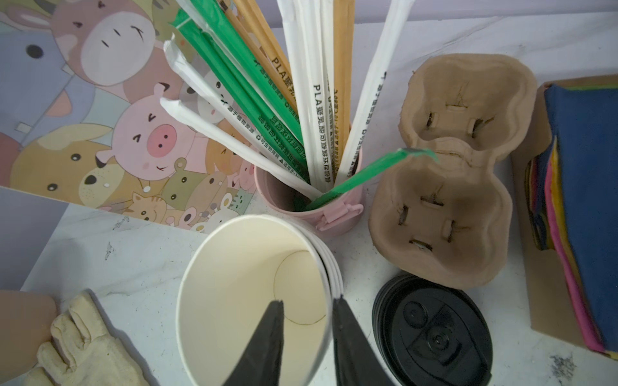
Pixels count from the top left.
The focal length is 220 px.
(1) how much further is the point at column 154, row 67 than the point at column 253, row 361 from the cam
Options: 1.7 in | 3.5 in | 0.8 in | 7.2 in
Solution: 3.5 in
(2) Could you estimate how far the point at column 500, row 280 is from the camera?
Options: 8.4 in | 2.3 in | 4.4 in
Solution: 8.4 in
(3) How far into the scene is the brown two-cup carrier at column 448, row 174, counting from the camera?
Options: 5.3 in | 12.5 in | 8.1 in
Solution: 8.1 in
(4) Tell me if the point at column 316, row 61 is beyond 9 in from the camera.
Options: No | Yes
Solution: No
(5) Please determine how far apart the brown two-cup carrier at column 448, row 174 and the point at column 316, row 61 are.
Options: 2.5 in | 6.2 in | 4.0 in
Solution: 6.2 in
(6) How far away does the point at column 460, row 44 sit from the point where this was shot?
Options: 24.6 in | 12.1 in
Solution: 12.1 in
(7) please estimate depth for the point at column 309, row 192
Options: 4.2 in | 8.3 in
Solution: 8.3 in
